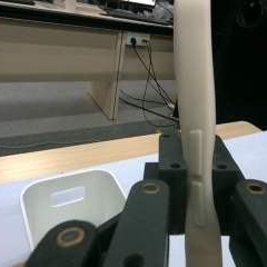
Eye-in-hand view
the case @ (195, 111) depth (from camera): 7.9 cm
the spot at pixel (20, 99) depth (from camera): 201.5 cm
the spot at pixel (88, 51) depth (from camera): 155.5 cm
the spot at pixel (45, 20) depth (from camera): 120.9 cm
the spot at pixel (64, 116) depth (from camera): 187.8 cm
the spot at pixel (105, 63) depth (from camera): 163.9 cm
